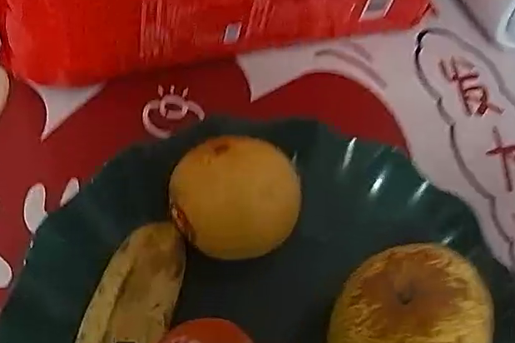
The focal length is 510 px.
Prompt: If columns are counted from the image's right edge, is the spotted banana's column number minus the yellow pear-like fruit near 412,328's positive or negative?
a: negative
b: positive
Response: b

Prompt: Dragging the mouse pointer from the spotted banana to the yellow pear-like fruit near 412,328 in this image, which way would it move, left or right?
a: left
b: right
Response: b

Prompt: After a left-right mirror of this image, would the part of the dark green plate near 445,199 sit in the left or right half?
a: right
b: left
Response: b

